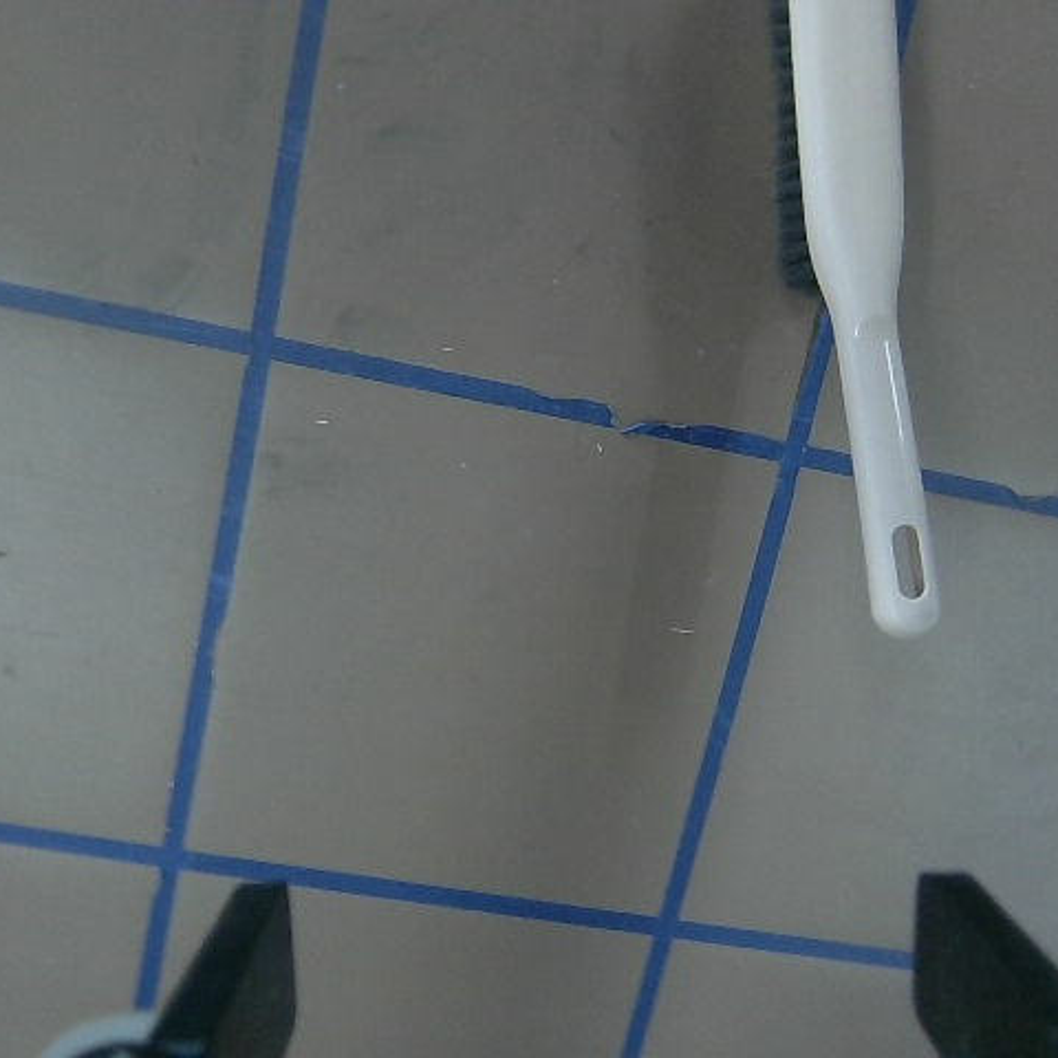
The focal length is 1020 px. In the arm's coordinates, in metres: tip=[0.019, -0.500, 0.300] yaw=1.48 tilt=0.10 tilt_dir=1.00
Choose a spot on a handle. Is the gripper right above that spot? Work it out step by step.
Handle: pixel (902, 583)
Going straight down, the gripper lands at: (494, 567)
Offset right in the picture: about 0.158 m
Offset up in the picture: about 0.001 m
Picture right, in the arm's axes = (cos(yaw), sin(yaw)) = (cos(1.48), sin(1.48)) = (0.091, 0.996)
Picture up, in the arm's axes = (-sin(yaw), cos(yaw)) = (-0.996, 0.091)
Move = offset right * picture right + offset up * picture up = 0.158 * (0.091, 0.996) + 0.001 * (-0.996, 0.091) = (0.013, 0.157) m
Target = tip + move = (0.019, -0.500) + (0.013, 0.157) = (0.032, -0.343) m
Length of the move = sqrt(0.013^2 + 0.157^2) = 0.158 m
Lined up (within 0.02 m)? 0.158 >= 0.02, so no
